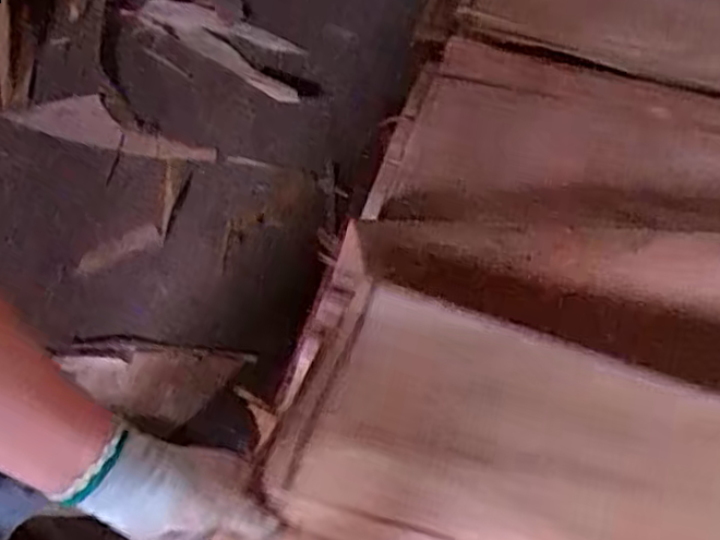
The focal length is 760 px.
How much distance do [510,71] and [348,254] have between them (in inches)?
15.58

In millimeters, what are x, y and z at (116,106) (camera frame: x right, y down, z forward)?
(-518, -348, 1607)

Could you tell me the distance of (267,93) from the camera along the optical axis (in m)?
1.640

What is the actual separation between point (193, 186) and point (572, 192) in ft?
2.637

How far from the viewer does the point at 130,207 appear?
4.965ft

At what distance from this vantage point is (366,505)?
0.573 m

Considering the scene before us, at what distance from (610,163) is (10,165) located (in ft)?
3.922

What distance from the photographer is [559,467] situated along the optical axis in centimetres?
58.0

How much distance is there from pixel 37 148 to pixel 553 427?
1309mm

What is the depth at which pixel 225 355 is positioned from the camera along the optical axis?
3.925 ft

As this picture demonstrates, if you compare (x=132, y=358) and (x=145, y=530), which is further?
(x=132, y=358)

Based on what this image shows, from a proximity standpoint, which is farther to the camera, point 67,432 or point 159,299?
point 159,299

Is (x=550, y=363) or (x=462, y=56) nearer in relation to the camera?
(x=550, y=363)

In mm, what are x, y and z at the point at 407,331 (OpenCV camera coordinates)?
(42, 54, 668)

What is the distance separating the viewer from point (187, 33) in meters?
1.794

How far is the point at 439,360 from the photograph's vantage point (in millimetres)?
647

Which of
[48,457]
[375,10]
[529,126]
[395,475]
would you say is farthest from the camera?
[375,10]

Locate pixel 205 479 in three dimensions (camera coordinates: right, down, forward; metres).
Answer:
(-0.106, 0.143, 0.520)

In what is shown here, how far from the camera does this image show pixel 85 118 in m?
1.597

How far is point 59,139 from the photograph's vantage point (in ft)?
5.109

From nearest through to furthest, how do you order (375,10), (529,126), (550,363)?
(550,363)
(529,126)
(375,10)

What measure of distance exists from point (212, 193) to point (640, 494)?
105.6cm

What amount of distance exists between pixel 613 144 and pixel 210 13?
1.135 meters
